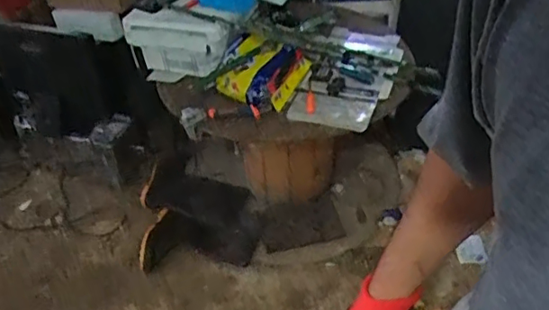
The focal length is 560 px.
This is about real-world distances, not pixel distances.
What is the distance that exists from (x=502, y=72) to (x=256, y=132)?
1.254 metres

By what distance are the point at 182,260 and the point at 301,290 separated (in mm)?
360

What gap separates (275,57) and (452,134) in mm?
1180

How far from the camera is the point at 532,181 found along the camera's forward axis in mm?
303

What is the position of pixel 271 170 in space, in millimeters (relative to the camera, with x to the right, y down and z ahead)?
(-9, 46, 1633)

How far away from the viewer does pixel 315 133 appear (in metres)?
1.451

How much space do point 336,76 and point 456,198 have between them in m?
1.091

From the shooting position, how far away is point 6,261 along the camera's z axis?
1605mm

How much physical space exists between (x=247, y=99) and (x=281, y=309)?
0.582 m

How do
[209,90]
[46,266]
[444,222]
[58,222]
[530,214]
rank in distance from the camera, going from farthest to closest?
[58,222] → [46,266] → [209,90] → [444,222] → [530,214]

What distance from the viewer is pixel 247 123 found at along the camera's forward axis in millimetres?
1540

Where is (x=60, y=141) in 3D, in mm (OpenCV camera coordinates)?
(-681, -44, 1797)

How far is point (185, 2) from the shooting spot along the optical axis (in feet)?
5.632

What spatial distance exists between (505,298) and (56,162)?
177.5cm

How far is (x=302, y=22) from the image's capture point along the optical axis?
180.3cm

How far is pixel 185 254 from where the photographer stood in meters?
1.664

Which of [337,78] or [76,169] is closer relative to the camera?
[337,78]

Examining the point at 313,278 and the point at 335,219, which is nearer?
the point at 313,278

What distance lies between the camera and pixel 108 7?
1.894 meters

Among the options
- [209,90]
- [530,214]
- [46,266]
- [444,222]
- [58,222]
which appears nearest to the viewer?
[530,214]

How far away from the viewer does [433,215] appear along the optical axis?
56.8 cm

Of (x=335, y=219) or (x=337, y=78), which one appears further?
(x=335, y=219)

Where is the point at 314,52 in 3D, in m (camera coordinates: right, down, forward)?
(0.122, -0.312, 1.722)
